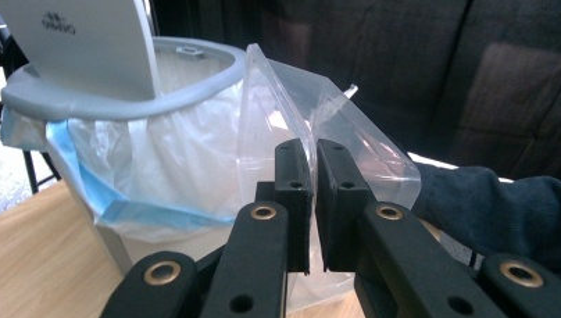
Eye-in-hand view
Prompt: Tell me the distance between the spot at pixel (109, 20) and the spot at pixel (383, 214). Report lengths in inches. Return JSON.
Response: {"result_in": 8.2}

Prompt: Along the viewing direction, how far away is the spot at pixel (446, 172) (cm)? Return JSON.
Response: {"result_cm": 45.1}

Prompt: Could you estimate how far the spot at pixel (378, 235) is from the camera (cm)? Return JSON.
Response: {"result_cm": 6.5}

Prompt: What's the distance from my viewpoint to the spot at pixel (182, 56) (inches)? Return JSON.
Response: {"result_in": 13.7}

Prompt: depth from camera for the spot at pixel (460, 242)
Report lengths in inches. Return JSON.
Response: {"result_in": 17.3}

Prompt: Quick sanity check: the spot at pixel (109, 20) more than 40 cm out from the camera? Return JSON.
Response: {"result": false}

